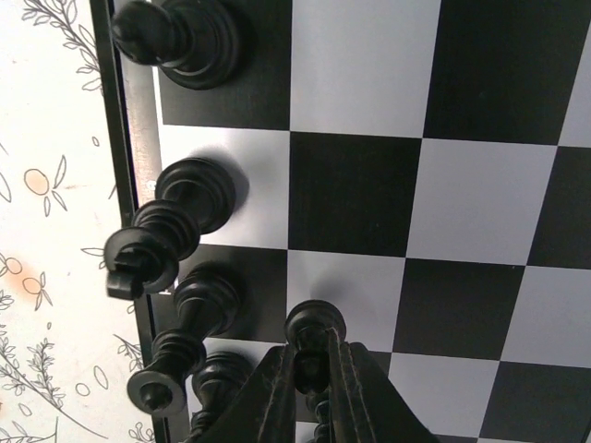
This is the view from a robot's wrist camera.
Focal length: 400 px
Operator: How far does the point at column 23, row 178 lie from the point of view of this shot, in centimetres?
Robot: Roughly 12.7 cm.
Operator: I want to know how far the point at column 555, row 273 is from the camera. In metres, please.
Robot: 0.101 m, roughly.
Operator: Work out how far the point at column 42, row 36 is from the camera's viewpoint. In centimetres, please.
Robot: Maybe 11.1 cm.
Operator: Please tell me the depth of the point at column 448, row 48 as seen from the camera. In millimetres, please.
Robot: 86 mm.
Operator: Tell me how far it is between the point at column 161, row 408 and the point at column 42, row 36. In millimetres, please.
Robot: The distance is about 103 mm.
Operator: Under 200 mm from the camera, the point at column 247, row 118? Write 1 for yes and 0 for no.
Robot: 1
